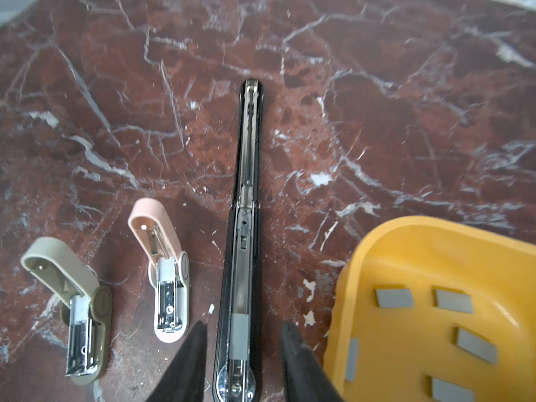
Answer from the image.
which is further from the gripper's fingertips, the long black stapler located at (244, 215) or the grey staple strip? give the object's name.
=> The long black stapler
Vertical direction only, in the image: which way is the opened black stapler located at (244, 243) from the grey staple strip, up or down?
=> Up
